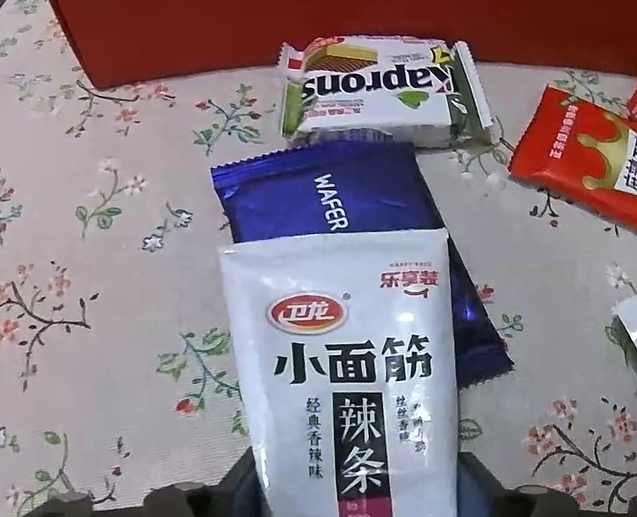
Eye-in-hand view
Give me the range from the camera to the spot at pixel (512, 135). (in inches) 8.5 inches
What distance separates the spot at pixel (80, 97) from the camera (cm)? 25.0 centimeters
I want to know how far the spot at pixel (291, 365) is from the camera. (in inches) 5.7 inches
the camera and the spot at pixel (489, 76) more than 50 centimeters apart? no
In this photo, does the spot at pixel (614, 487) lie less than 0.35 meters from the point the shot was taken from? yes
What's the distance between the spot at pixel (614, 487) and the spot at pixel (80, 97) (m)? 0.288 meters
